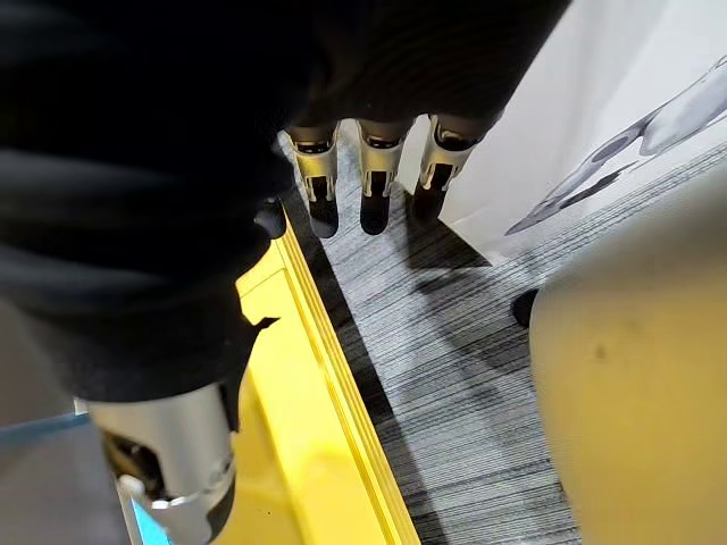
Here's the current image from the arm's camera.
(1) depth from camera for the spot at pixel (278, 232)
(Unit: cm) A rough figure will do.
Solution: Close to 14cm.
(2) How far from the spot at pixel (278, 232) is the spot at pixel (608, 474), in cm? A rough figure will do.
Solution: It's about 15cm.
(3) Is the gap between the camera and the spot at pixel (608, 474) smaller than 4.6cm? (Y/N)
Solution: N.
